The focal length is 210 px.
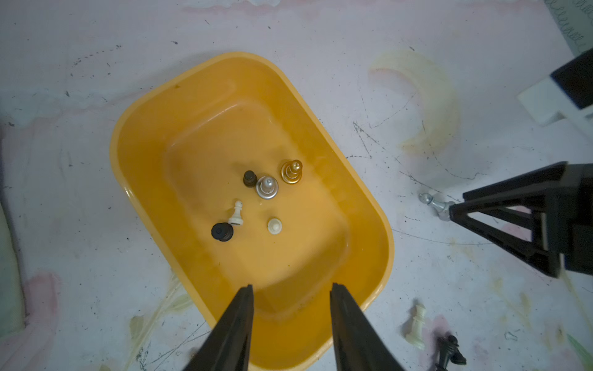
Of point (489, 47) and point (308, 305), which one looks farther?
point (489, 47)

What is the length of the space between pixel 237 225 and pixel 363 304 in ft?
0.46

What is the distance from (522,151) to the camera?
309 mm

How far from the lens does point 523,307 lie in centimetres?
26.5

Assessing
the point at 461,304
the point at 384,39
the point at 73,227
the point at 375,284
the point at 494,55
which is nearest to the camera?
the point at 375,284

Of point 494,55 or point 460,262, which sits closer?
point 460,262

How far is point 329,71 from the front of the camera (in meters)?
0.28

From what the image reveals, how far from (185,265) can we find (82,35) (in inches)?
11.17

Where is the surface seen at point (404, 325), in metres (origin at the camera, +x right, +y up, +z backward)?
(0.129, -0.157, -0.239)

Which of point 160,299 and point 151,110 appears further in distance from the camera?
point 160,299

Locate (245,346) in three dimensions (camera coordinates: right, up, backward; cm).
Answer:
(-1.8, -6.1, -8.1)

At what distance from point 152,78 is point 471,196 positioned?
387 mm

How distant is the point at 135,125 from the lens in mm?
178

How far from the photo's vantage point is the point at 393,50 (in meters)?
0.31

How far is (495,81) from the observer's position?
12.81 inches

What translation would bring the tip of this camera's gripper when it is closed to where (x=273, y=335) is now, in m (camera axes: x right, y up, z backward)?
(-0.018, -0.085, -0.098)

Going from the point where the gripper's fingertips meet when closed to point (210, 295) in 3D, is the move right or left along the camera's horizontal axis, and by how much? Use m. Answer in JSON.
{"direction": "left", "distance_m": 0.067}

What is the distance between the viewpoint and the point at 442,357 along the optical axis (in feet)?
0.75

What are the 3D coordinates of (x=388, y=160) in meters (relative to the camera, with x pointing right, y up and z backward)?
(0.126, 0.024, -0.273)

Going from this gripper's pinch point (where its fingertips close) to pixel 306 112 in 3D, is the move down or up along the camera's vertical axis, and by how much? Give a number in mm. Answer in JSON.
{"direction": "up", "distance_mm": 109}

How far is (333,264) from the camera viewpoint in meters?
0.24

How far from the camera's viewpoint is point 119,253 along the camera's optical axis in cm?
20.9

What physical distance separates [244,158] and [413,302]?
0.835 feet

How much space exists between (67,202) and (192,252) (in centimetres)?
14.4

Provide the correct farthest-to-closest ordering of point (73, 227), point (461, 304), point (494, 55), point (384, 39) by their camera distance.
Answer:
1. point (494, 55)
2. point (384, 39)
3. point (461, 304)
4. point (73, 227)

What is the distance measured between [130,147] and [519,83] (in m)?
0.54

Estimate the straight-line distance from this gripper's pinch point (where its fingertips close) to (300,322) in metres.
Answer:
0.13
